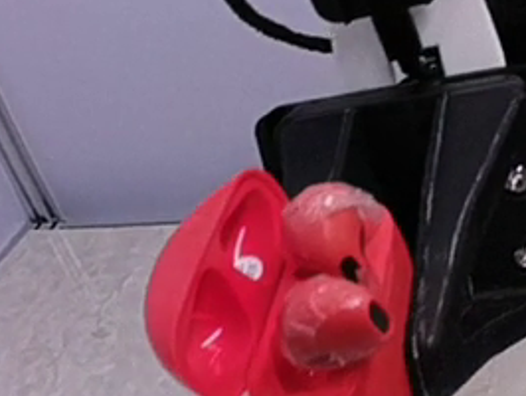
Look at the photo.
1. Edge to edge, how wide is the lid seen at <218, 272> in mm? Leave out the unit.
21
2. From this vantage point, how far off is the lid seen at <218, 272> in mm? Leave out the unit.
115
